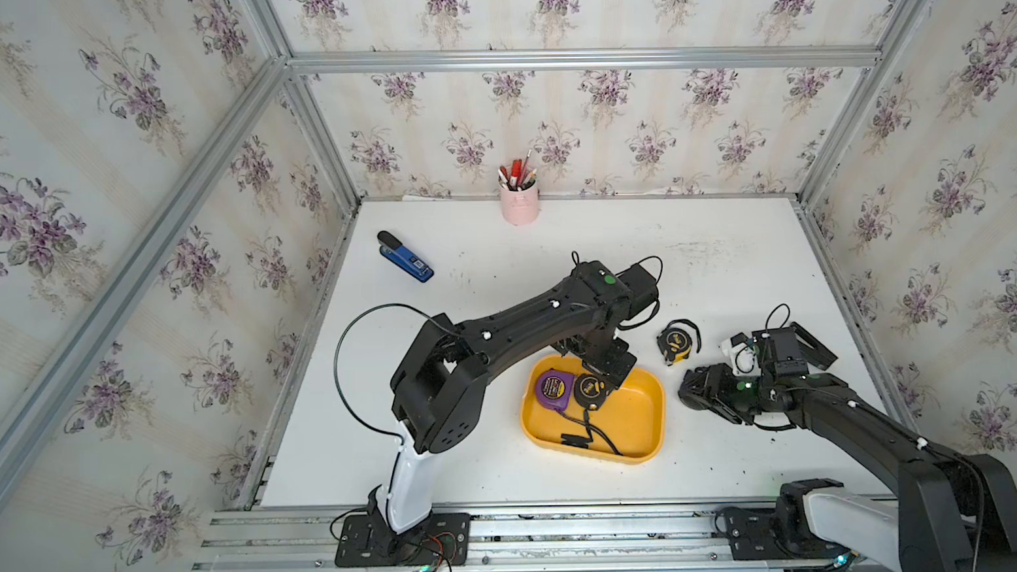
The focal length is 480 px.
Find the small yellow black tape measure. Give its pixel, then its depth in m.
(674, 342), 0.938 m
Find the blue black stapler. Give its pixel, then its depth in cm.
(392, 249), 107.0 cm
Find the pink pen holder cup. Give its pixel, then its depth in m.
(518, 208), 1.121 m
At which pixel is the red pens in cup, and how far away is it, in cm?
(516, 178), 113.4 cm
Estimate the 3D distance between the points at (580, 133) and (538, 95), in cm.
13.5
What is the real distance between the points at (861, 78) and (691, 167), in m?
0.40
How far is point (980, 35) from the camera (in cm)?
77.5
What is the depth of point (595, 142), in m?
1.15
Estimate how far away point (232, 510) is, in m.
0.81
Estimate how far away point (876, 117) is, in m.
1.02
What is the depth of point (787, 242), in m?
1.16
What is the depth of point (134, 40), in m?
0.64
